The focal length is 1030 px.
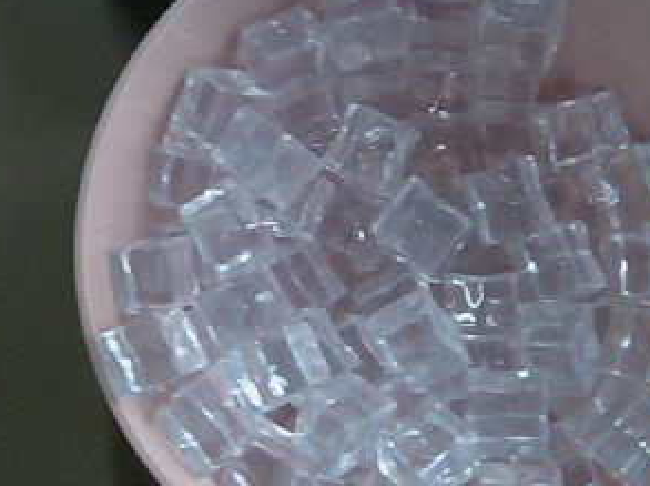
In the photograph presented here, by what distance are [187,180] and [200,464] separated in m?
0.09

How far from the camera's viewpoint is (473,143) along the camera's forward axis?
356 millimetres

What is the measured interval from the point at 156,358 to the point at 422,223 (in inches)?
4.06

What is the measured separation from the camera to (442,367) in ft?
1.10

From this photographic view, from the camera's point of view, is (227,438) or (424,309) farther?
(424,309)

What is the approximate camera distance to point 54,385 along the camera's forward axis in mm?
378

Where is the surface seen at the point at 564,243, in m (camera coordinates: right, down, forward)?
(0.076, 0.000, 0.336)

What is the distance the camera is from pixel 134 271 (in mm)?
303

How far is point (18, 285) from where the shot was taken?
38.1 cm

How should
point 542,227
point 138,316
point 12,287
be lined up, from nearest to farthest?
point 138,316 < point 542,227 < point 12,287

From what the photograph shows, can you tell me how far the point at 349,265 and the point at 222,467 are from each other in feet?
0.28

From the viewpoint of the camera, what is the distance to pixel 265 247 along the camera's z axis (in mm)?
334

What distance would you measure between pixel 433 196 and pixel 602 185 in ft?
0.17

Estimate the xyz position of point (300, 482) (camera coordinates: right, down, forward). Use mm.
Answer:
(-8, 74, 314)

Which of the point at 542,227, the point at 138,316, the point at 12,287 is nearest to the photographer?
the point at 138,316

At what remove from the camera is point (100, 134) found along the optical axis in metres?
0.30

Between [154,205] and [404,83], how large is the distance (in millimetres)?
94

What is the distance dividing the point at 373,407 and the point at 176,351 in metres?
0.07

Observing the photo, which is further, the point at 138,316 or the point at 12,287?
the point at 12,287

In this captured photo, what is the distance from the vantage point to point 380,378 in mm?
335

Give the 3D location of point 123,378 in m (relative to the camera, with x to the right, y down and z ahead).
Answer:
(-0.057, 0.038, 0.286)

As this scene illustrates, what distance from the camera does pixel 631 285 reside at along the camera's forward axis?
1.071ft

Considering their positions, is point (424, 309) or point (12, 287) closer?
point (424, 309)
